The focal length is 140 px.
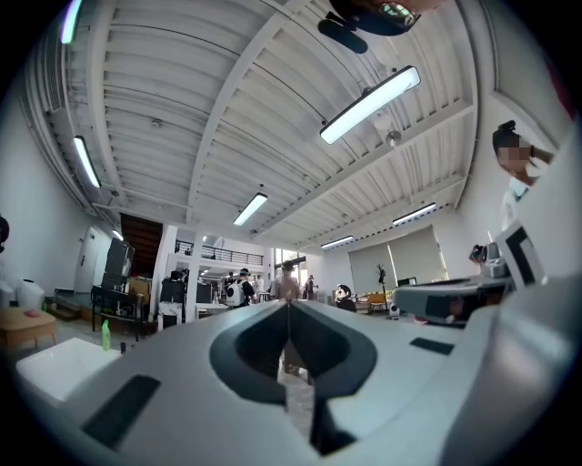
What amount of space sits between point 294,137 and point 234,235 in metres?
3.10

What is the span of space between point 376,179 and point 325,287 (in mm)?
4886

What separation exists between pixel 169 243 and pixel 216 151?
11.466 ft

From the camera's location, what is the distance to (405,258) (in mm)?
3909

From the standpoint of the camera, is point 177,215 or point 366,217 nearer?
point 177,215

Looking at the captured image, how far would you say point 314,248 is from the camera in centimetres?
579.8

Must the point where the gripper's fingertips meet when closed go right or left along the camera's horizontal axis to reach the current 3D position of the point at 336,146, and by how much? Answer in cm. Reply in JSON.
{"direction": "right", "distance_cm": 63.8}

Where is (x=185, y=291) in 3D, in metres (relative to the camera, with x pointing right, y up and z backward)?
(-2.515, -1.432, -2.690)

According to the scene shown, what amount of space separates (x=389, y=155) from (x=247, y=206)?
235.9cm

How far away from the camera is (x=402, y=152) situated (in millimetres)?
1610

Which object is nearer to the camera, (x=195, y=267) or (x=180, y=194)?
(x=180, y=194)

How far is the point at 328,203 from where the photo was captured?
2.93 m

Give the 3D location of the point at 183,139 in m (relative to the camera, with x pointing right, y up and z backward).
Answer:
(-1.390, 1.223, -1.320)

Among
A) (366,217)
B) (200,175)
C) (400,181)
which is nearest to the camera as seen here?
(200,175)

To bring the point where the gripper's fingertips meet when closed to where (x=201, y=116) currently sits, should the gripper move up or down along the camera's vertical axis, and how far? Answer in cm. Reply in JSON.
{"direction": "up", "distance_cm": 138.1}

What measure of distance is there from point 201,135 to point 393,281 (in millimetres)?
6220

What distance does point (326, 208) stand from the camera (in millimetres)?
3134

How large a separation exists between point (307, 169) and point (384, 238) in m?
4.20

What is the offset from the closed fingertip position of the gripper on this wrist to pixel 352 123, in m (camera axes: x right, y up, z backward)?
(0.611, 1.124, -0.948)

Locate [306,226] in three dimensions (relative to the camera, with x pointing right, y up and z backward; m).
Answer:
(0.487, 0.186, -3.918)

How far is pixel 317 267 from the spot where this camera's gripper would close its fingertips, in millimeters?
6478

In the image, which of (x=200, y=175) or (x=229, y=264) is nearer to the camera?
(x=200, y=175)

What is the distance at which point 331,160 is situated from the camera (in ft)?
6.15

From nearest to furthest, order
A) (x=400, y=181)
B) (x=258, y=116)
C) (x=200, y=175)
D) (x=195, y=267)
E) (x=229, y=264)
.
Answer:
(x=258, y=116) → (x=200, y=175) → (x=400, y=181) → (x=195, y=267) → (x=229, y=264)

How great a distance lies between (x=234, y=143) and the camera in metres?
1.53

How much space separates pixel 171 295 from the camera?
7.886ft

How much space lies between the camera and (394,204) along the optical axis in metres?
2.88
